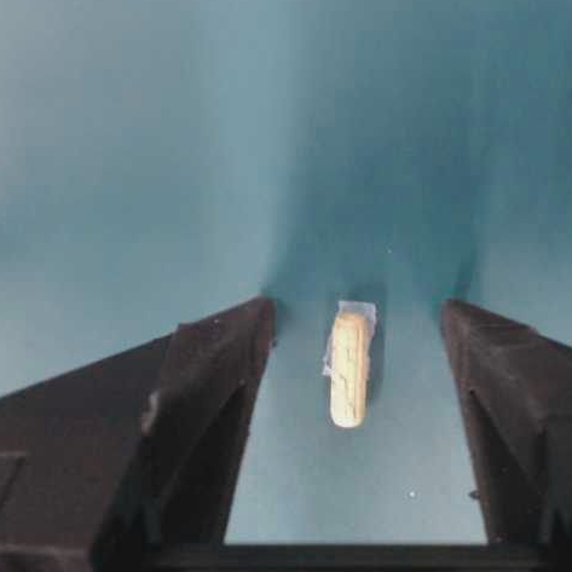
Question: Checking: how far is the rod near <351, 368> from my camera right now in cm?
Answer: 18.3 cm

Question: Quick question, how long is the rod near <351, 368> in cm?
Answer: 3.0 cm

